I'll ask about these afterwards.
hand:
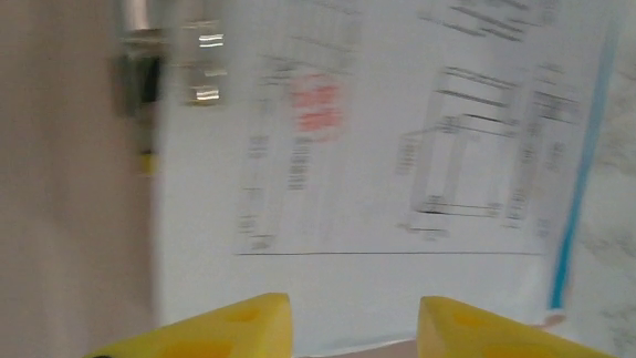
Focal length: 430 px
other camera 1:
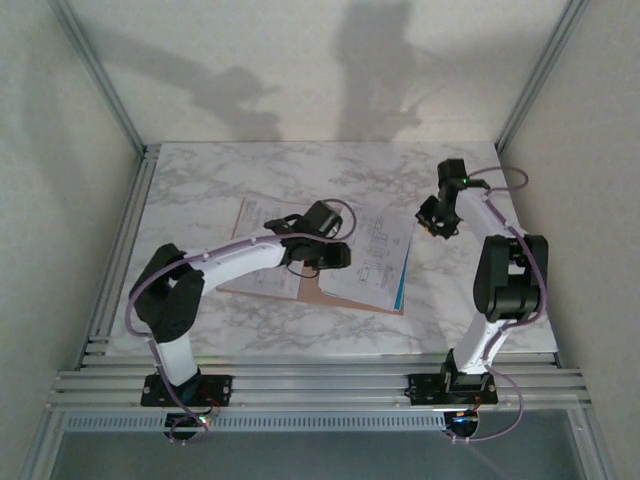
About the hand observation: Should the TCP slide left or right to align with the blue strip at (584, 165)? right
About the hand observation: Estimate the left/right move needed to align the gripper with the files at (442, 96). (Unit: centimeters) right 3.6 cm
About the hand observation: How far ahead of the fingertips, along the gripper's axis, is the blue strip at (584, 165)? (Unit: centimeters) 15.0 cm
